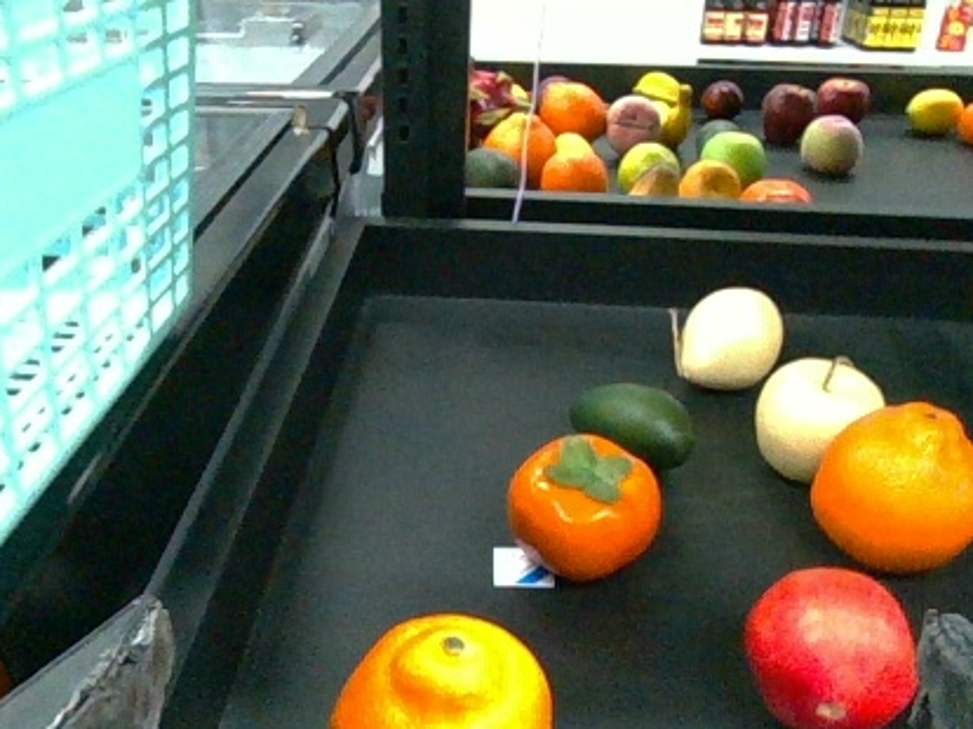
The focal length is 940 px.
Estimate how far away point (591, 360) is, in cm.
83.4
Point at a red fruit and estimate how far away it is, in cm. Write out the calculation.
Pixel: (835, 650)
Opposite edges: (756, 678), (910, 626)
Size in pixels = sqrt((910 - 756)**2 + (678 - 626)**2) = 163 px
True size ~ 8.1 cm
Depth = focal length * true size / size in pixels = 940 * 8.1 / 163 = 46.7 cm
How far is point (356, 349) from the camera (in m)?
0.84
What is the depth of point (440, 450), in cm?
72.8
